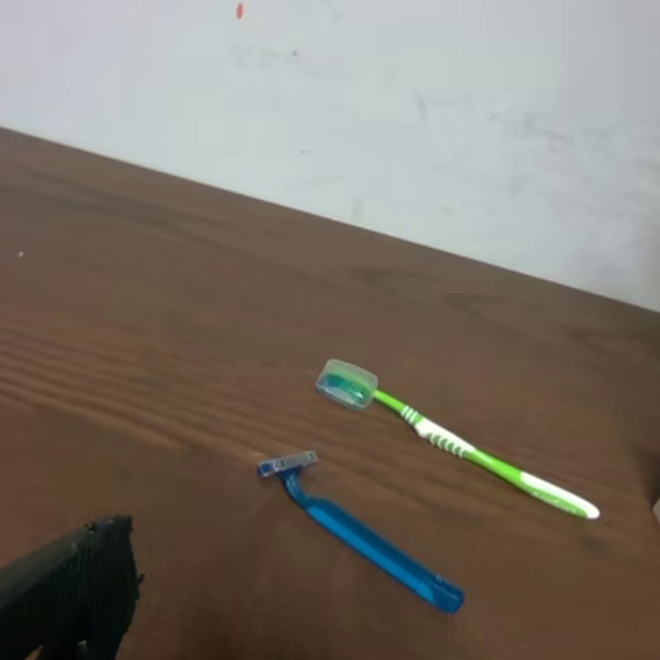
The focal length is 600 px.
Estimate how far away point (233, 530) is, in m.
0.281
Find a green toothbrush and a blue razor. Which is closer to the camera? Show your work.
Green toothbrush: at (349, 384), depth: about 37.4 cm
Blue razor: at (422, 580), depth: about 27.7 cm
Comparison: 27.7 < 37.4
Answer: blue razor
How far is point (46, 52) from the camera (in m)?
0.540
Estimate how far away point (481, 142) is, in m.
0.558
